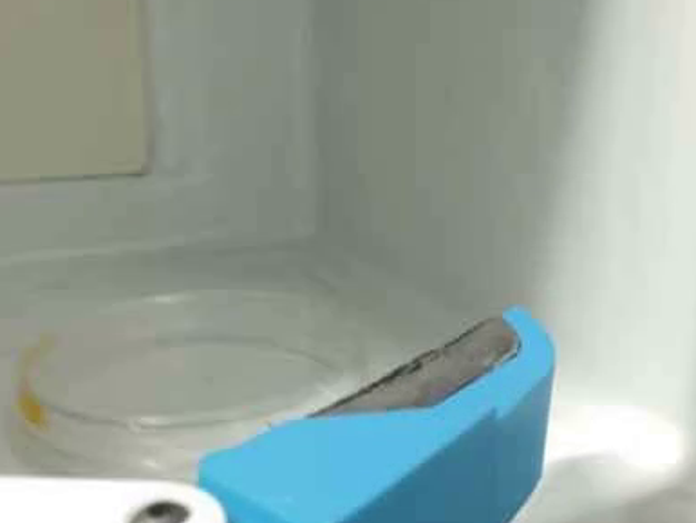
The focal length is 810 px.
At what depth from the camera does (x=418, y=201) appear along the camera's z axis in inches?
12.30

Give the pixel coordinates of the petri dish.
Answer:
(190,373)

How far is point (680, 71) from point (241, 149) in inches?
9.64

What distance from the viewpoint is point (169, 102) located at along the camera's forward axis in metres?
0.38

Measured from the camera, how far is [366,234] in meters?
0.36

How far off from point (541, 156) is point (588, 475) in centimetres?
9.3

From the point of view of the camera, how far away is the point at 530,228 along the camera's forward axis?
244 mm

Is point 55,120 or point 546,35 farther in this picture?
point 55,120

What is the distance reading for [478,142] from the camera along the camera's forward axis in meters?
0.27

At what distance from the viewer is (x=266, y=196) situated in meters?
0.40

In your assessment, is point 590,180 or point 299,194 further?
point 299,194

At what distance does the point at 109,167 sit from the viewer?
0.38 m

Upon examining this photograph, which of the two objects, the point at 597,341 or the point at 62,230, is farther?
the point at 62,230

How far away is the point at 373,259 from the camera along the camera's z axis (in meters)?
0.35

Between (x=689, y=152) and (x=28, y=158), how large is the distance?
288 millimetres

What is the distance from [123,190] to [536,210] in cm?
21.3

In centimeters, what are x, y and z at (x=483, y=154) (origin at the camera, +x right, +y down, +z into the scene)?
(4.5, -3.5, 26.5)

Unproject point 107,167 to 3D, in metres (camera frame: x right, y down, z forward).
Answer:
(-0.108, -0.043, 0.377)
